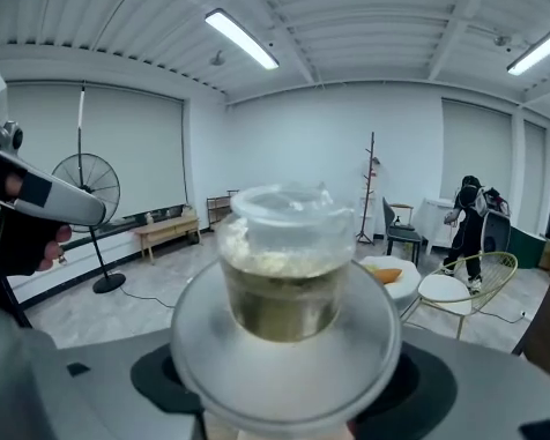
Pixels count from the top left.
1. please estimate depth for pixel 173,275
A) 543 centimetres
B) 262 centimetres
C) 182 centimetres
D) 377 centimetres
C
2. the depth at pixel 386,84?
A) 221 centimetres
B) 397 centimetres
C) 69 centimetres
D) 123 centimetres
A
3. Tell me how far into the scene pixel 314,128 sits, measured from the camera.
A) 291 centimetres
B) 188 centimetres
A
